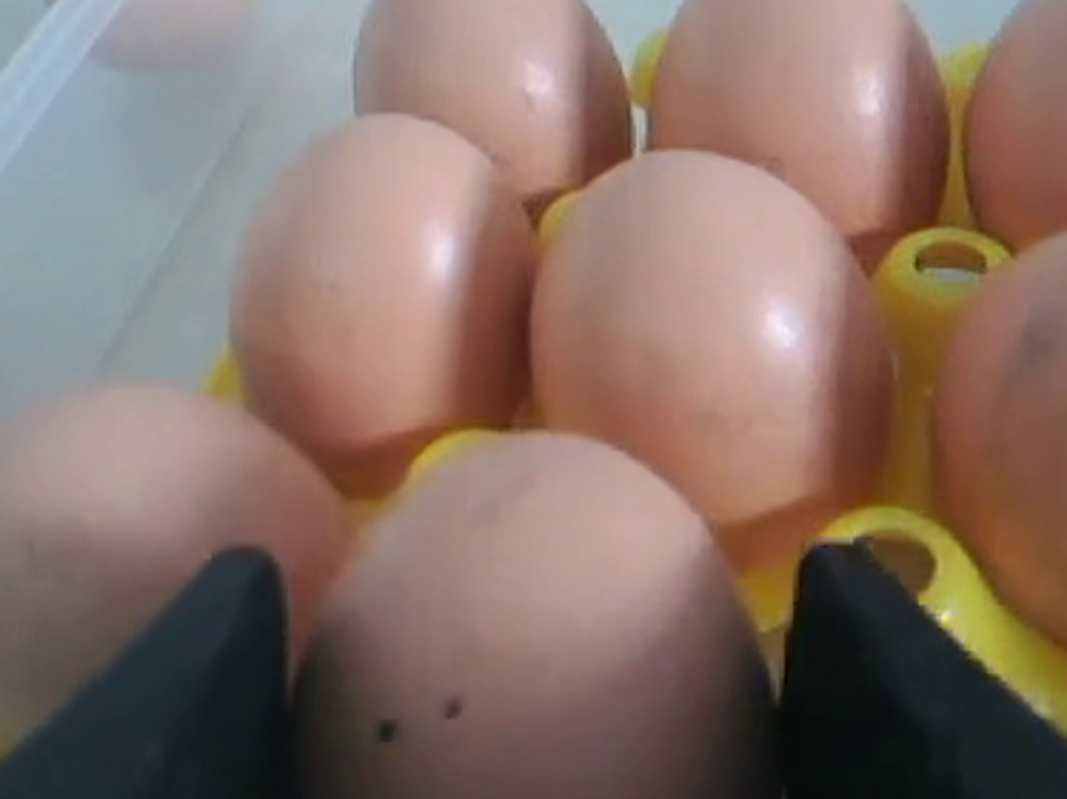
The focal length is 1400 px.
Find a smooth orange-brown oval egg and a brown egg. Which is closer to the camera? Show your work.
Smooth orange-brown oval egg: at (797, 72), depth ≈ 18.4 cm
Brown egg: at (537, 794), depth ≈ 9.8 cm
Depths: 9.8 < 18.4
Answer: brown egg
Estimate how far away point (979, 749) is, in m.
0.084
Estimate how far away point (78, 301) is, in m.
0.246
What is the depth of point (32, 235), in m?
0.227
